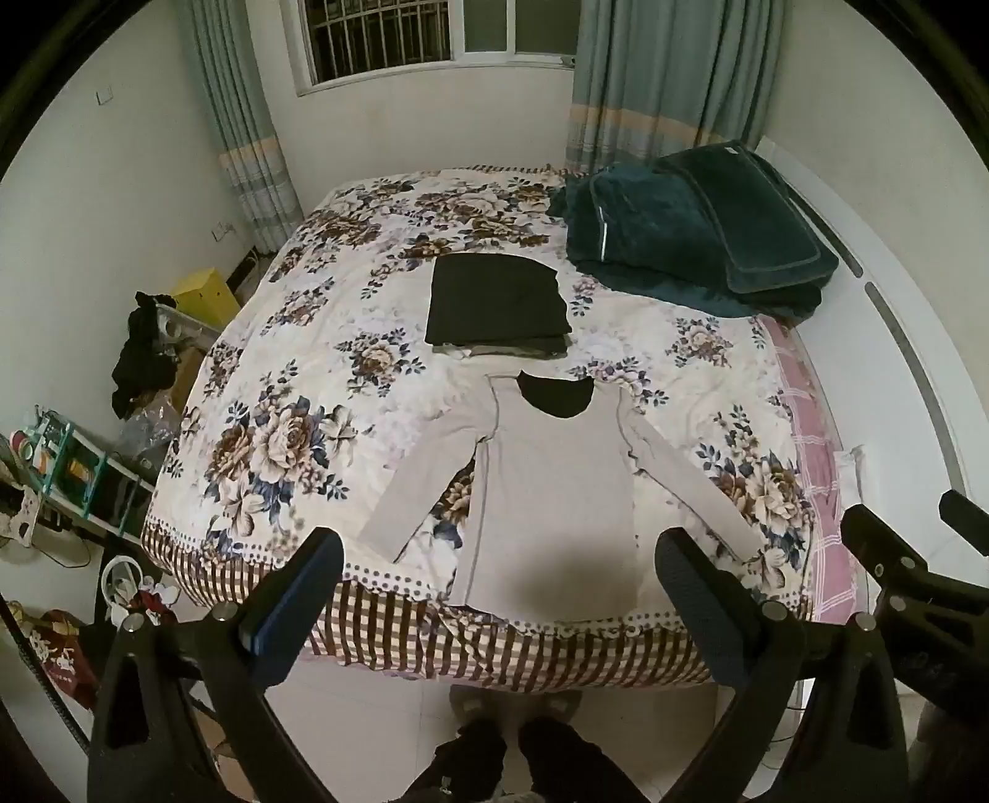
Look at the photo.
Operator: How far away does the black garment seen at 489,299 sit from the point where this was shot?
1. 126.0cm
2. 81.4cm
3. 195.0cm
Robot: 2.
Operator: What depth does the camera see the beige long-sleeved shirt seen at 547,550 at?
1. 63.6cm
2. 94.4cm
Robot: 1.
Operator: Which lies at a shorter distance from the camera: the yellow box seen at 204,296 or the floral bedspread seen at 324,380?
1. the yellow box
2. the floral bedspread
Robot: 2.
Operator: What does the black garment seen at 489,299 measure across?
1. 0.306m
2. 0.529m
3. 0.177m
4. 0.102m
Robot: 1.
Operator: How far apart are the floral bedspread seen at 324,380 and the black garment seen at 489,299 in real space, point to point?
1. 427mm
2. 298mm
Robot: 1.
